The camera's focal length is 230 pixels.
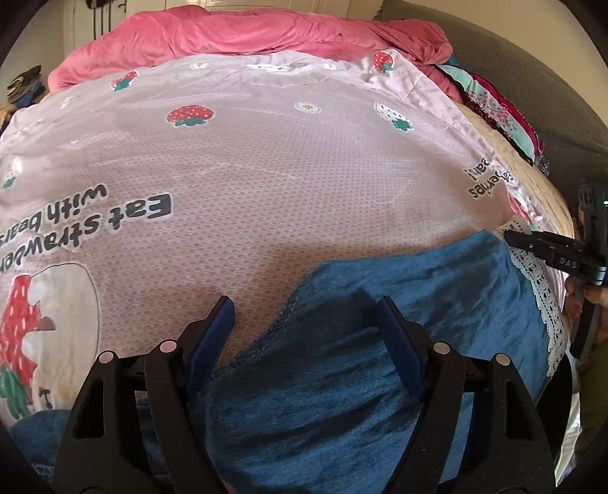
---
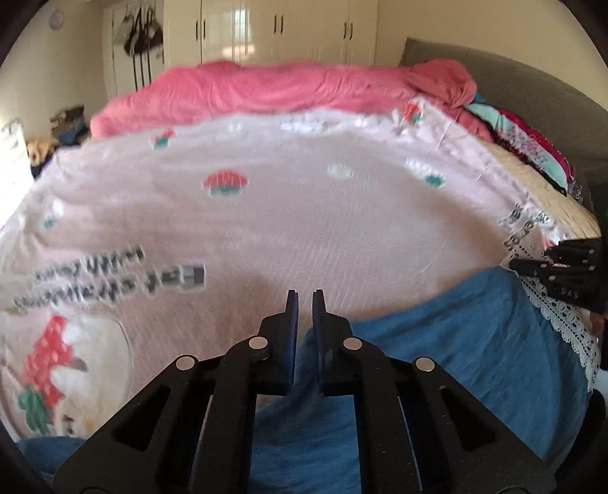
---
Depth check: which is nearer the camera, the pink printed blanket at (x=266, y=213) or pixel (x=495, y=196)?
pink printed blanket at (x=266, y=213)
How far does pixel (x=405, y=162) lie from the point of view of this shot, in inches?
13.6
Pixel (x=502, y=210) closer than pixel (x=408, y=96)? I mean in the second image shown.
yes
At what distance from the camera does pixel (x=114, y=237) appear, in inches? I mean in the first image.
4.9
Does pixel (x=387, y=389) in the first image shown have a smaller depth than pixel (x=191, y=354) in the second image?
yes
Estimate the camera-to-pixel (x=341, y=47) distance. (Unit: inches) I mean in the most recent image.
78.5
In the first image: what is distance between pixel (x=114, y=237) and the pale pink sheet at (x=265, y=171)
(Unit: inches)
5.2
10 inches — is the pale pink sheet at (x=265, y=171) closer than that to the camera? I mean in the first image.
yes
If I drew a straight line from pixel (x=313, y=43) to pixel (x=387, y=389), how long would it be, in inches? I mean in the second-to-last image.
31.4
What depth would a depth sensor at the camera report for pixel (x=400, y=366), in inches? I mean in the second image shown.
2.7
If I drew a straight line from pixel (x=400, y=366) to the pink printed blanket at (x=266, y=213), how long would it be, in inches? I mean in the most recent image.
7.6
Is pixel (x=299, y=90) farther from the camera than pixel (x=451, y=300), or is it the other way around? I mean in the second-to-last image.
pixel (x=299, y=90)
